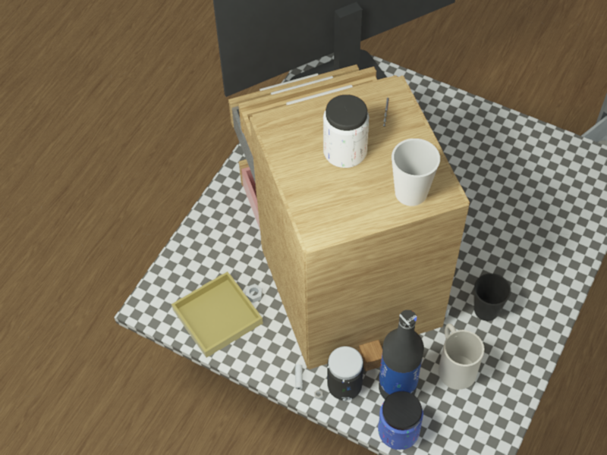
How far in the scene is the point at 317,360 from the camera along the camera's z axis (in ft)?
6.793

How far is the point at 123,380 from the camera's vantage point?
3.006m

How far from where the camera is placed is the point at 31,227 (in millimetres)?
3299

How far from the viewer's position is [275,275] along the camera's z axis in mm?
2163

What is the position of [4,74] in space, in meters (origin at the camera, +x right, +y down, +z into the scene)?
(-1.056, -0.541, 3.648)

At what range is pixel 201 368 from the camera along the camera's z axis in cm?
302.2

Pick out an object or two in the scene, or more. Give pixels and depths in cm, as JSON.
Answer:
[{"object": "bottle", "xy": [401, 357], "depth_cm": 188.3}, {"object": "jar", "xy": [345, 130], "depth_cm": 171.6}]

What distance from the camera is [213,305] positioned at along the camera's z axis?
85.54 inches

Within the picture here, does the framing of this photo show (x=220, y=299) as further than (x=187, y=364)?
No

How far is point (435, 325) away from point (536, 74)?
1748 millimetres

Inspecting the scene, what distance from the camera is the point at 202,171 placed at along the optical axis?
11.178 feet

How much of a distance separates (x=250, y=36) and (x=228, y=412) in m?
1.211

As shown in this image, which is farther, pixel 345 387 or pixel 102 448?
pixel 102 448

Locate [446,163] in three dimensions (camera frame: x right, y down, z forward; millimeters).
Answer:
(250, -112, 1807)

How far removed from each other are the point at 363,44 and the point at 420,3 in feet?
4.362

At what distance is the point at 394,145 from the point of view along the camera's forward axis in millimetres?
1830

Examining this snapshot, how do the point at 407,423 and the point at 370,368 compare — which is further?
the point at 370,368

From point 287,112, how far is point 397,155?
258mm
